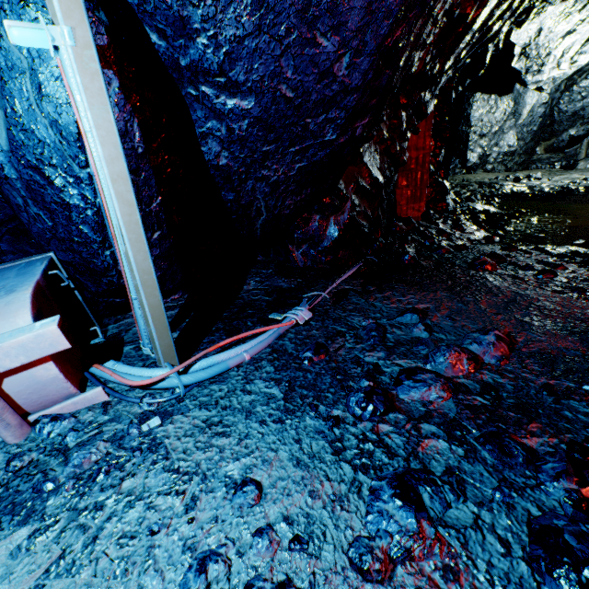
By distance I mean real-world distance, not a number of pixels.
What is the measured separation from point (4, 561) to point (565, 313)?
3779 millimetres

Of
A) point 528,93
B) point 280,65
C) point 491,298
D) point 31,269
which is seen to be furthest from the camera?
point 528,93

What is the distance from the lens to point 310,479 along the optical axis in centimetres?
136

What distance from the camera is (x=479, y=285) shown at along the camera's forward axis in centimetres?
312

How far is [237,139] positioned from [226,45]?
2.18 feet

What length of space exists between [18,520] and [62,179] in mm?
1982

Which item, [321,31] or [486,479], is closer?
[486,479]

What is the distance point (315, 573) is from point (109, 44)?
2.90 m

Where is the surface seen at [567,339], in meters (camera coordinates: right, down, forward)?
(1.99, 0.33, 2.15)

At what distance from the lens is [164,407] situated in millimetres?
1870

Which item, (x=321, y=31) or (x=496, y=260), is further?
(x=496, y=260)

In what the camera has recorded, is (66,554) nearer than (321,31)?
Yes

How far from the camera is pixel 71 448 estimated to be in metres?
1.65

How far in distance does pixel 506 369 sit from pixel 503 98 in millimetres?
13167

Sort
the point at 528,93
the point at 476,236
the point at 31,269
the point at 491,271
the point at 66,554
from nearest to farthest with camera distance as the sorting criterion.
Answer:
the point at 66,554 → the point at 31,269 → the point at 491,271 → the point at 476,236 → the point at 528,93

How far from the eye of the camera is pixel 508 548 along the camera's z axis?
1.07 m

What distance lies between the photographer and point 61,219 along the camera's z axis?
2223 millimetres

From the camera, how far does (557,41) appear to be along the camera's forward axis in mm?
7148

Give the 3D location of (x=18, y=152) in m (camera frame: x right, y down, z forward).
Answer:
(-1.80, -0.93, 1.93)

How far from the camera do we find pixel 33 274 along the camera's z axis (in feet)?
6.93

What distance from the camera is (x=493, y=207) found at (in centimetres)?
719

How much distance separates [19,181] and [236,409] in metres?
2.20

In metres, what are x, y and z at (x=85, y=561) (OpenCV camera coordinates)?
(-0.82, 1.05, 1.15)
